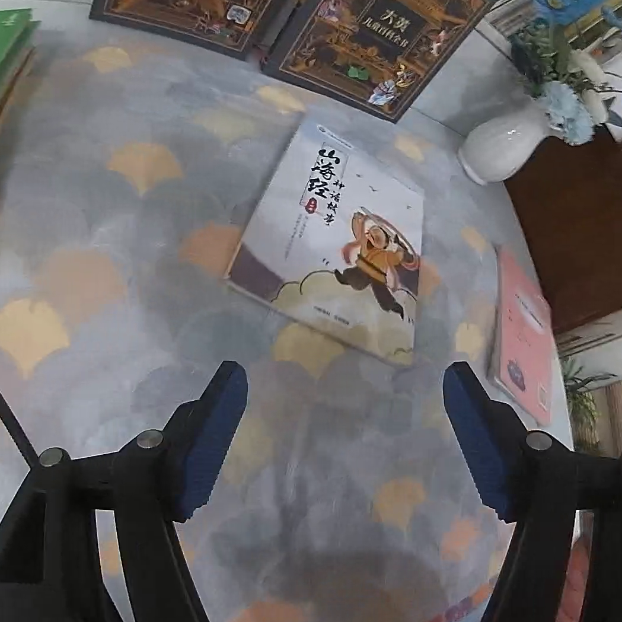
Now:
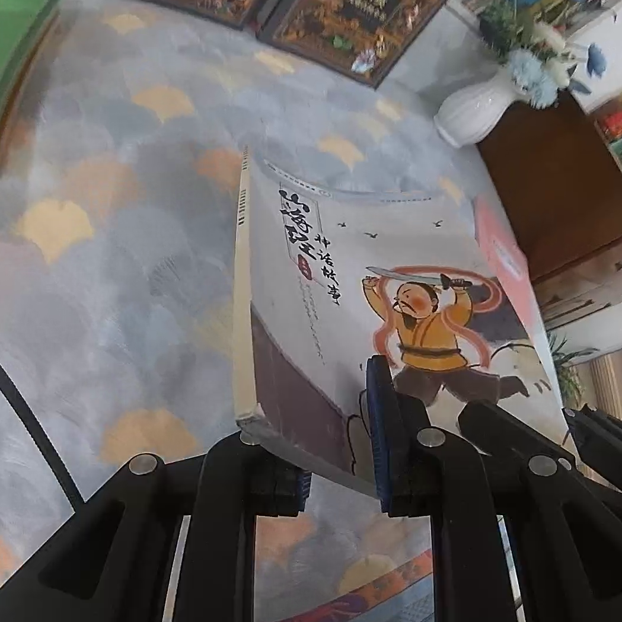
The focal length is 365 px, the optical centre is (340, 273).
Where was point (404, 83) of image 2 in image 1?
[428, 113]
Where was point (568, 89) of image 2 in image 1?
[605, 124]
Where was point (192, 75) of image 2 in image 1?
[182, 124]
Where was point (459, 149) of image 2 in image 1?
[485, 187]
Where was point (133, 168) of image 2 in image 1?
[109, 256]
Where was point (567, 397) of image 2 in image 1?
[580, 422]
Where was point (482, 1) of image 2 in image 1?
[514, 21]
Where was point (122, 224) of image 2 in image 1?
[100, 329]
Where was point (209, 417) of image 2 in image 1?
[202, 531]
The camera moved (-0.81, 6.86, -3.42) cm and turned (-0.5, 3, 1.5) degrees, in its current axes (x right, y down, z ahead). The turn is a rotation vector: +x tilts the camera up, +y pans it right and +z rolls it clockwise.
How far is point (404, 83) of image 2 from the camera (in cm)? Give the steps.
Same point in image 1: (428, 113)
Lens distortion: too large to triangulate
Depth by eye ≈ 59.6 cm
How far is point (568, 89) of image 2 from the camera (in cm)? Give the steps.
Same point in image 1: (605, 124)
Lens distortion: too large to triangulate
Depth by eye ≈ 51.5 cm
